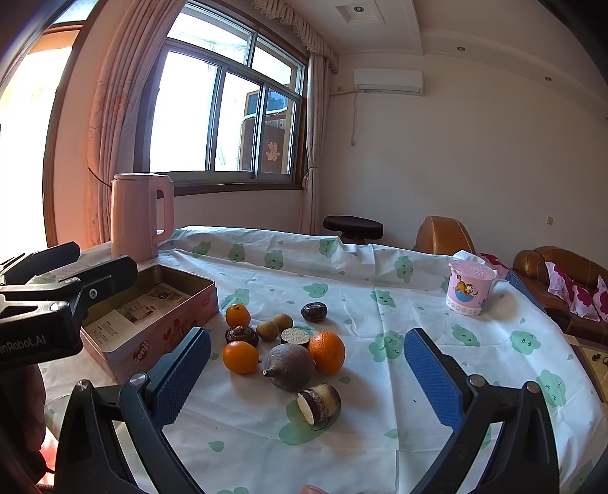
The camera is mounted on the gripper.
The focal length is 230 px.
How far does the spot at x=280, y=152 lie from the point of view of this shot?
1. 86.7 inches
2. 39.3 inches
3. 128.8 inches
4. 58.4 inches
1

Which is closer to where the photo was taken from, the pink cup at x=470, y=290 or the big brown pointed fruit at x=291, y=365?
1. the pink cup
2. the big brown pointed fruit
2

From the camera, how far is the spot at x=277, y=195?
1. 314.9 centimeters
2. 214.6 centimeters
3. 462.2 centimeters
2

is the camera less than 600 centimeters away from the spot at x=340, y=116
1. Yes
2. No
1

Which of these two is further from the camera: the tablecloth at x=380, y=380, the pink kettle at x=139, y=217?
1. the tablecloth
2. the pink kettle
2

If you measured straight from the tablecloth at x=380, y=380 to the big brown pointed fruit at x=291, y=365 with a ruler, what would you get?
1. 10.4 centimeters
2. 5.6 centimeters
1

